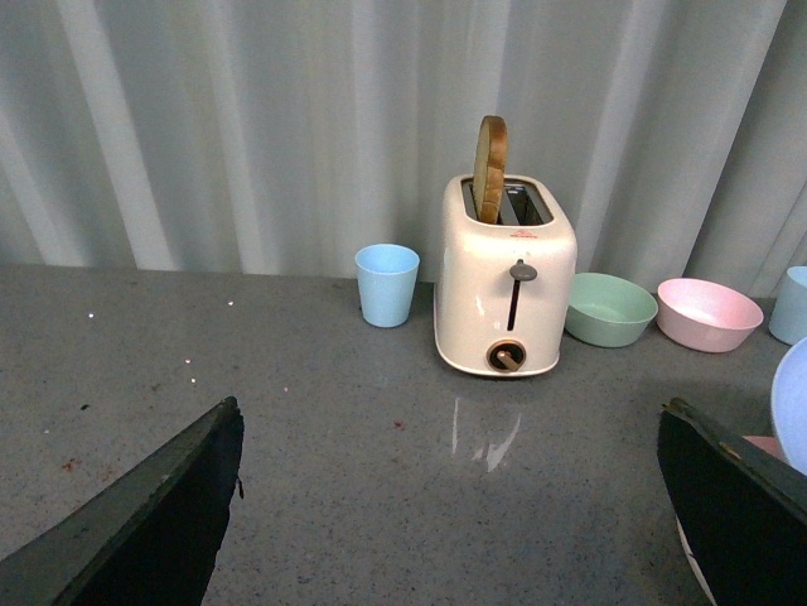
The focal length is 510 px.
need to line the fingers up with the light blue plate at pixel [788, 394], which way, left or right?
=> right
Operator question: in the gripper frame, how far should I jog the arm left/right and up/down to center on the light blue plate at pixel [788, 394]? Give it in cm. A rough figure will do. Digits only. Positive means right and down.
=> 26, 16
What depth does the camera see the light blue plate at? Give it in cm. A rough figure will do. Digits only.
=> 35
